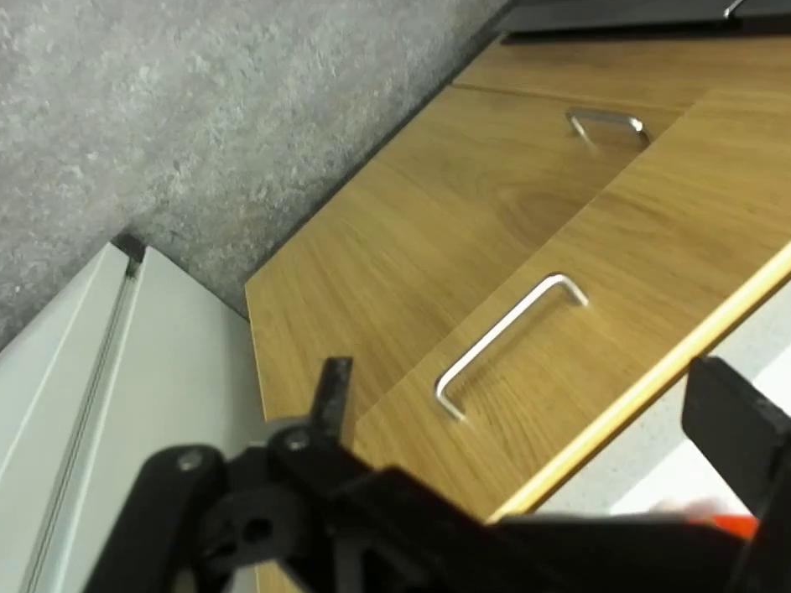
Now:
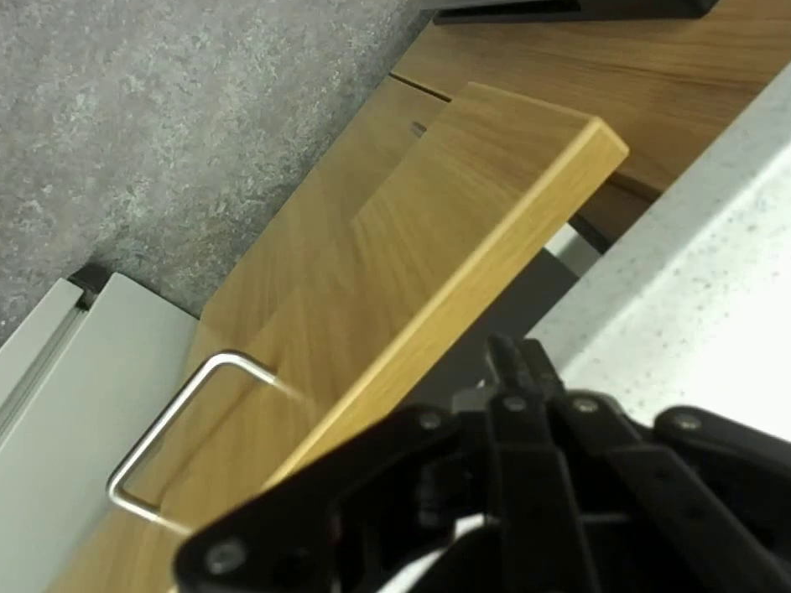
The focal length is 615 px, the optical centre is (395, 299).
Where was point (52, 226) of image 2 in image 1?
[90, 194]
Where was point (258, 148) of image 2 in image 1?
[307, 140]
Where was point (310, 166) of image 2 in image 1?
[358, 161]
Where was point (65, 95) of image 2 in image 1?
[129, 65]
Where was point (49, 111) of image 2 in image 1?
[109, 79]
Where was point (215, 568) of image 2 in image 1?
on the gripper
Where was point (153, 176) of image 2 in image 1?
[201, 155]
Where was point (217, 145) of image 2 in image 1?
[269, 133]
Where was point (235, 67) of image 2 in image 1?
[298, 61]
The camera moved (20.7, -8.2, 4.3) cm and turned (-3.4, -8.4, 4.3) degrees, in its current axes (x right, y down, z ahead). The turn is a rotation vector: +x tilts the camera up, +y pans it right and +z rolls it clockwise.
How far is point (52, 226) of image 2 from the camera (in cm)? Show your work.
In image 1: (90, 194)
Lens distortion: small
Without the rotation = (90, 194) rotated by (3.4, 8.4, -4.3) degrees = (185, 182)
Parallax in x = 185 - 52 = 133 px
Pixels from centre = 185 - 395 = -210 px
Depth = (focal length * move right - pixels from centre * move ahead) / parallax = (615 * 20.7 - (-210) * 4.3) / 133 = (12730.5 - (-903)) / 133 = 13633.5 / 133 = 102.5 cm
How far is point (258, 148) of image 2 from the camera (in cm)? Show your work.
In image 1: (307, 140)
Lens distortion: small
Without the rotation = (307, 140) rotated by (3.4, 8.4, -4.3) degrees = (384, 106)
Parallax in x = 384 - 258 = 126 px
Pixels from centre = 384 - 395 = -11 px
Depth = (focal length * move right - pixels from centre * move ahead) / parallax = (615 * 20.7 - (-11) * 4.3) / 126 = (12730.5 - (-47.3)) / 126 = 12777.8 / 126 = 101.4 cm
